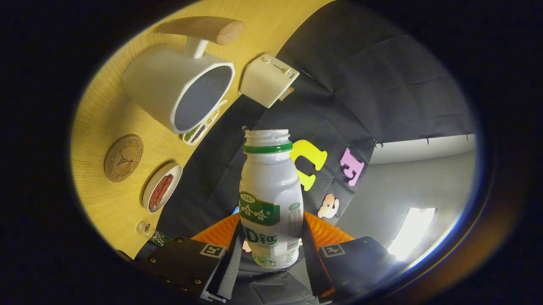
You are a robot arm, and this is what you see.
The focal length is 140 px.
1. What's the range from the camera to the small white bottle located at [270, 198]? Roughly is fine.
roughly 9 centimeters
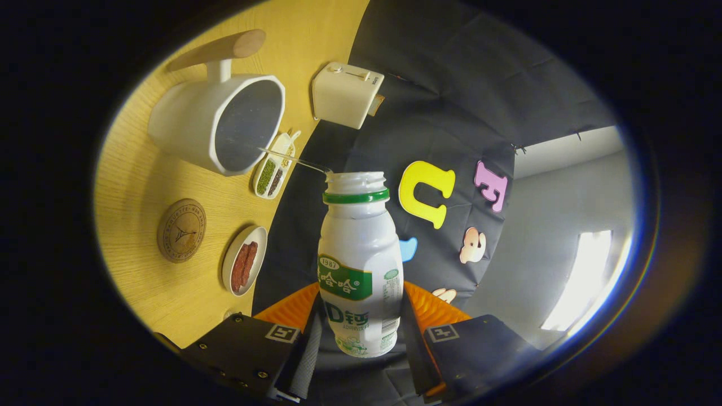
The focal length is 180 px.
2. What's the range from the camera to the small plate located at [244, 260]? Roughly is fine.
roughly 31 centimeters
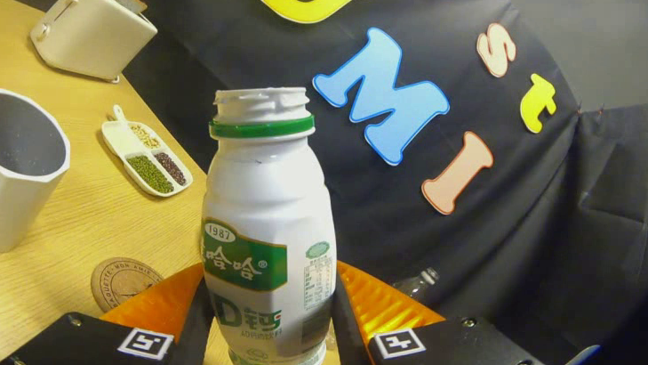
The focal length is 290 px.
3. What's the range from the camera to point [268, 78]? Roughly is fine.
roughly 54 centimeters
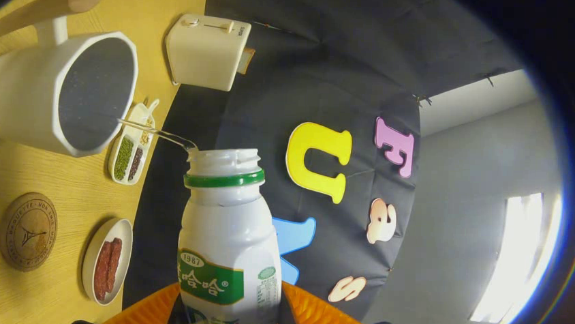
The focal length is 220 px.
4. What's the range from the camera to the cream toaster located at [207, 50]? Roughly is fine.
roughly 35 centimeters
